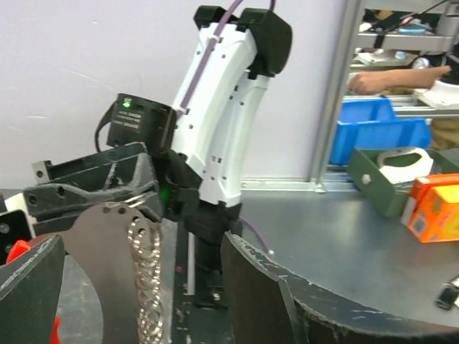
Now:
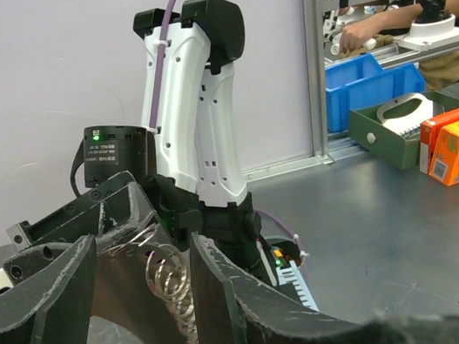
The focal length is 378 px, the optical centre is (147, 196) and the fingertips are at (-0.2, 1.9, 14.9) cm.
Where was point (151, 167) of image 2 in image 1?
[167, 142]
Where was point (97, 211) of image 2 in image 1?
[109, 169]
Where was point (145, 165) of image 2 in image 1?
[162, 140]
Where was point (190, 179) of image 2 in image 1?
[199, 162]
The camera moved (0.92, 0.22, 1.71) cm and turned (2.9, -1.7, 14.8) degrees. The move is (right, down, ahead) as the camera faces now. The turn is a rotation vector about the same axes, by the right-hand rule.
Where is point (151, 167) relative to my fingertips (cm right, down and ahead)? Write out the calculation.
Same point in image 1: (167, 142)
Lens distortion: too large to triangulate
Depth by eye: about 35.8 cm
Right of the camera = (x - centre x) * depth / focal length = (151 - 147) * 35.8 / 378 = 0.4 cm
Down from the camera = (y - centre y) * depth / focal length = (167 - 196) * 35.8 / 378 = -2.7 cm
Offset = (right, down, depth) - fingertips = (0.4, -2.7, 35.8) - (-0.2, 1.9, 14.9) = (0.6, -4.6, 20.9) cm
Between the fingers? no
